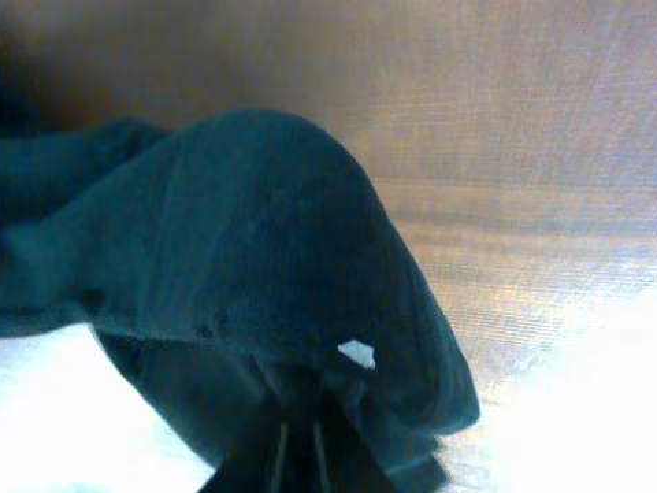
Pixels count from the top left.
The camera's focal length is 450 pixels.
Based on this photo, what's the distance between the spot at pixel (466, 233) and the spot at pixel (555, 386)? [inches]

Roughly 3.0 inches.

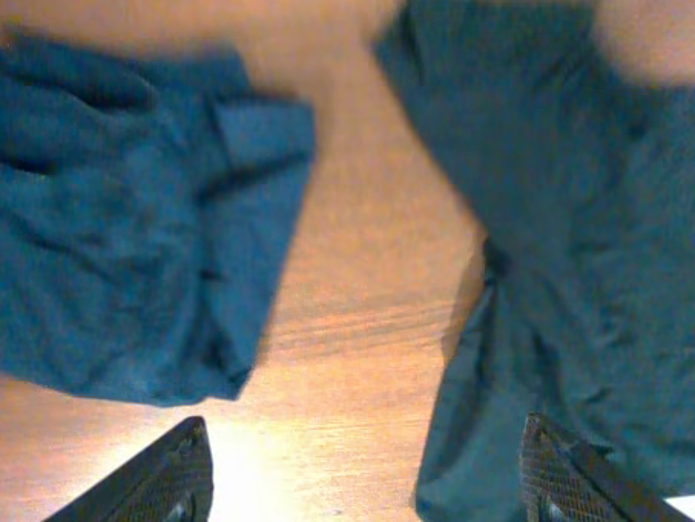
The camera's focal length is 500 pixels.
Based on this photo, what's the distance between the spot at pixel (140, 112) and the spot at pixel (436, 508)? [inches]

Roughly 14.8 inches.

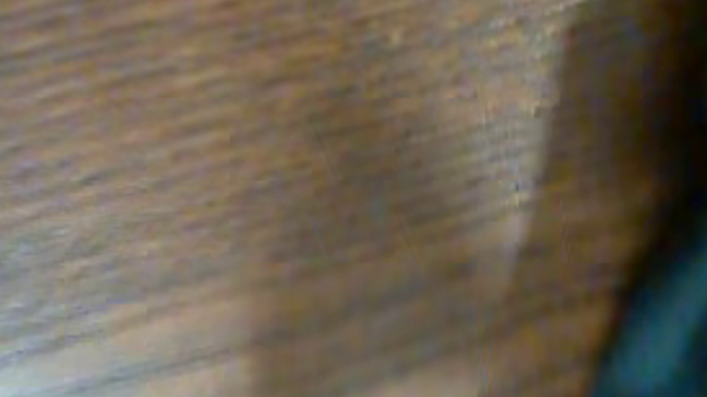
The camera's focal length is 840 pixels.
Based on this photo, what's the distance between the spot at pixel (514, 34) and the spot at pixel (370, 184)? [inches]

Roughly 1.0 inches.

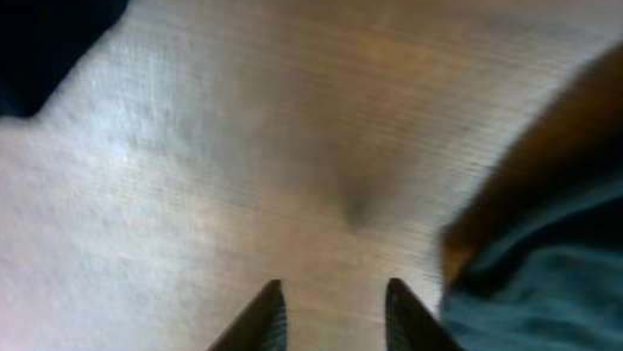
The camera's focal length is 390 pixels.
Based on this photo, what's the distance between the spot at pixel (297, 42) and the spot at pixel (115, 313)? [inches]

Roughly 5.7 inches.

